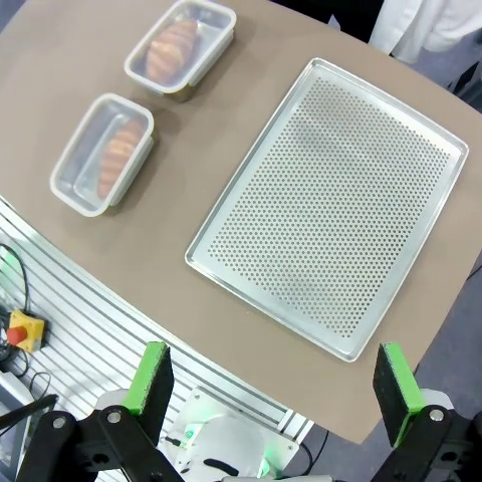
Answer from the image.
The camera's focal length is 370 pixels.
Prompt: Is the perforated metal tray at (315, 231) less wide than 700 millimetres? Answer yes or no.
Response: yes

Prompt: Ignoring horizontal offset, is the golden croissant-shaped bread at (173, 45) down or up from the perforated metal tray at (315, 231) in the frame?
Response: up

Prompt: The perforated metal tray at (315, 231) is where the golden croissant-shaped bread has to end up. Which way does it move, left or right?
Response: right

